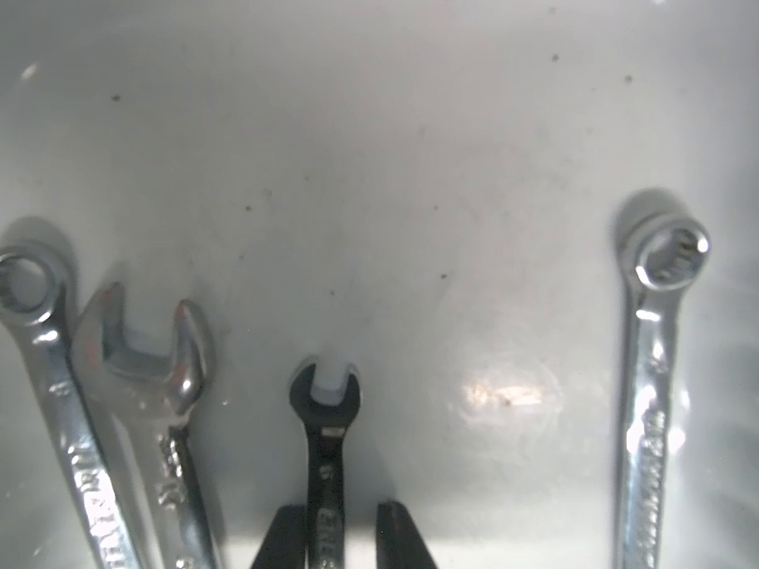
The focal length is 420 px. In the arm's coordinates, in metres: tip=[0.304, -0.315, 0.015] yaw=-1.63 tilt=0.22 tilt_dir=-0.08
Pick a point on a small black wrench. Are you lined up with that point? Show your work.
Small black wrench: at (328, 455)
Going straight down, the gripper lands at: (339, 510)
Gap right in the image ≈ -0.002 m
Gap up in the image ≈ 0.016 m
Image right, in the arm's axes = (cos(yaw), sin(yaw)) = (cos(-1.63), sin(-1.63)) = (-0.059, -0.998)
Image up, in the arm's axes = (-sin(yaw), cos(yaw)) = (0.998, -0.059)
Move = gap right * image right + gap up * image up = -0.002 * (-0.059, -0.998) + 0.016 * (0.998, -0.059) = (0.016, 0.001) m
Target = tip + move = (0.304, -0.315) + (0.016, 0.001) = (0.320, -0.314) m
Length of the move = sqrt(0.016^2 + 0.001^2) = 0.016 m
Lined up (within 0.02 m)? 0.016 < 0.02, so yes
